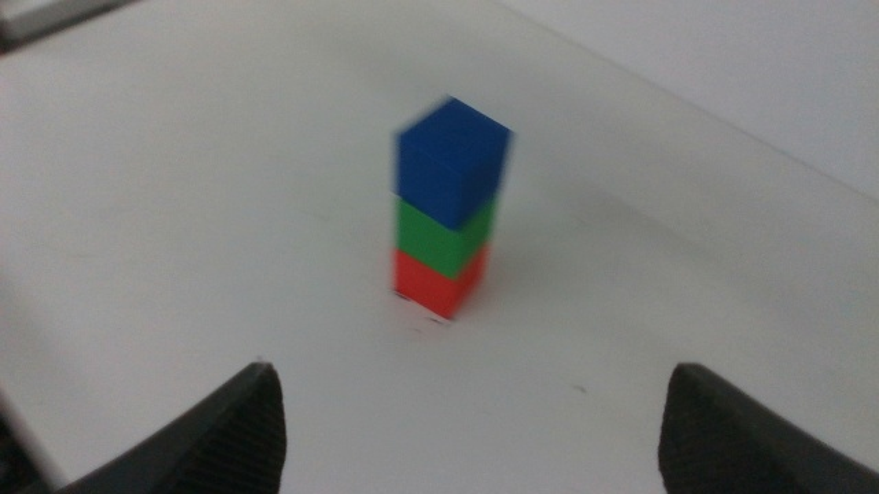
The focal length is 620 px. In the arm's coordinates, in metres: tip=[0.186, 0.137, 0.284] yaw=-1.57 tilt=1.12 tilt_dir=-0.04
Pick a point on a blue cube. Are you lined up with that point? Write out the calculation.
Blue cube: pixel (453, 144)
Spot straight below the gripper: below the picture
Offset right in the picture ≈ 0.010 m
Offset up in the picture ≈ 0.234 m
Picture right, in the arm's axes = (cos(yaw), sin(yaw)) = (cos(-1.57), sin(-1.57)) = (0.001, -1.000)
Picture up, in the arm's axes = (-sin(yaw), cos(yaw)) = (1.000, 0.001)
Move = offset right × picture right + offset up × picture up = 0.010 × (0.001, -1.000) + 0.234 × (1.000, 0.001) = (0.234, -0.010) m
Goal = tip + move = (0.186, 0.137) + (0.234, -0.010) = (0.420, 0.127) m
Distance to move = √(0.234² + (-0.010)²) = 0.234 m
Lined up (within 0.02 m)? 0.234 ≥ 0.02, so no
